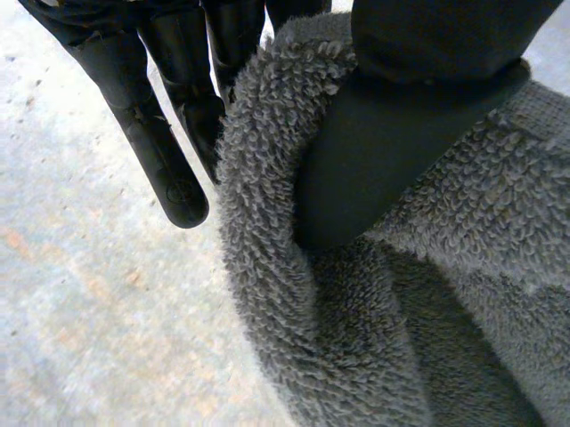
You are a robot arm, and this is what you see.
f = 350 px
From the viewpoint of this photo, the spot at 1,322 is 0.577 metres away.
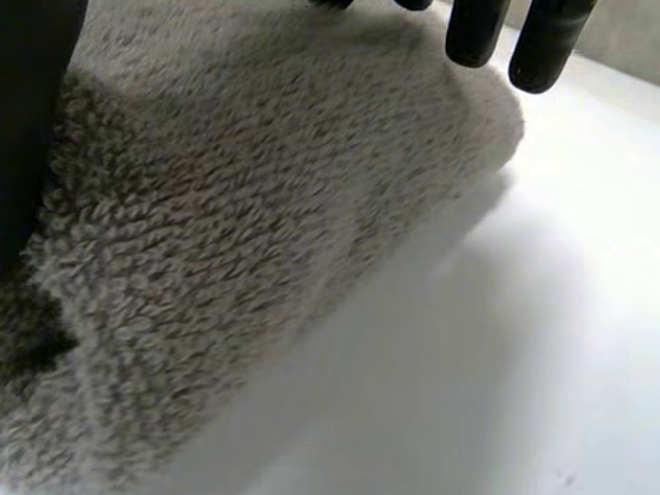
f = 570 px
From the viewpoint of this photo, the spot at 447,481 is 0.244 metres away.
